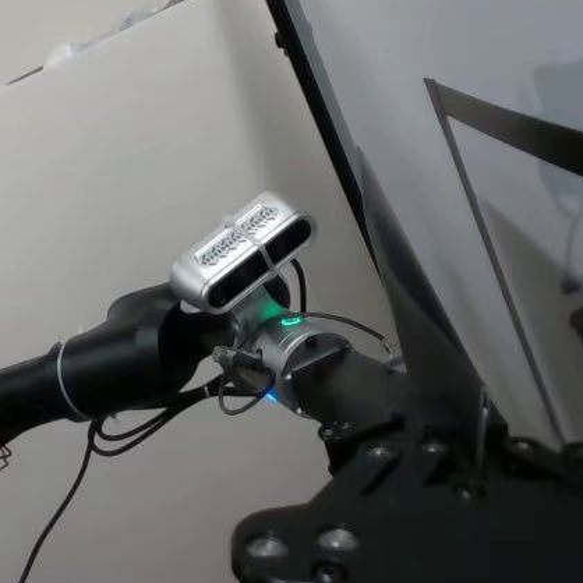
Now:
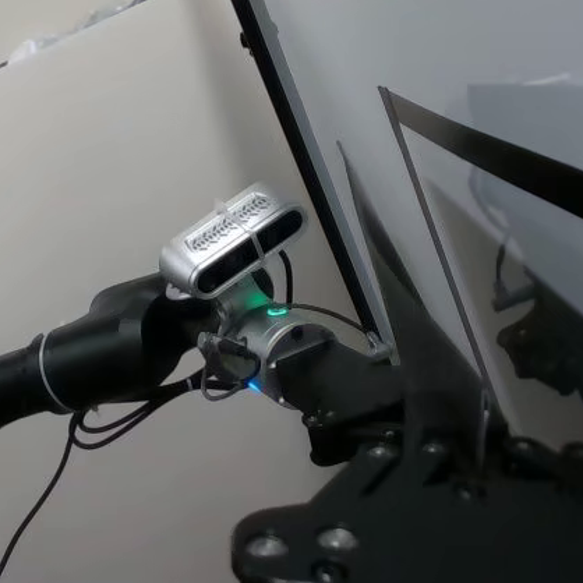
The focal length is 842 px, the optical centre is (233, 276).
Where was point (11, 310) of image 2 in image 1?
[47, 314]
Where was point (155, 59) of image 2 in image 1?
[188, 61]
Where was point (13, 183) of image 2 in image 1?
[48, 187]
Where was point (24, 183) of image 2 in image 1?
[59, 187]
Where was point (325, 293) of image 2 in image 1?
[361, 294]
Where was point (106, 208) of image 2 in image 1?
[141, 211]
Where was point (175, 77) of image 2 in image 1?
[208, 79]
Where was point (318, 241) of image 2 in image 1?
[354, 242]
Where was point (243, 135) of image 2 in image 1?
[277, 136]
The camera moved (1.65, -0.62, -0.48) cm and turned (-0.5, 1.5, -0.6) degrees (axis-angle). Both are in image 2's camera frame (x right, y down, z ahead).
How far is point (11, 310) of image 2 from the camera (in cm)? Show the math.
In image 1: (47, 314)
Lens distortion: small
Corrected for the turn = (47, 314) rotated by (0.5, -1.5, 0.6) degrees = (23, 305)
Disparity in x = 23 - 11 = 12 px
Pixels from centre = 23 - 233 = -210 px
Depth = (focal length × move right - pixels from centre × move ahead) / disparity = (842 × 1.65 - (-210) × (-0.48)) / 12 = (1389.3 - 100.8) / 12 = 1288.5 / 12 = 107.4 cm
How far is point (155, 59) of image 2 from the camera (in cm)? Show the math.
In image 1: (188, 61)
Lens distortion: small
Corrected for the turn = (188, 61) rotated by (0.5, -1.5, 0.6) degrees = (168, 52)
Disparity in x = 168 - 155 = 13 px
Pixels from centre = 168 - 233 = -65 px
Depth = (focal length × move right - pixels from centre × move ahead) / disparity = (842 × 1.65 - (-65) × (-0.48)) / 13 = (1389.3 - 31.2) / 13 = 1358.1 / 13 = 104.5 cm
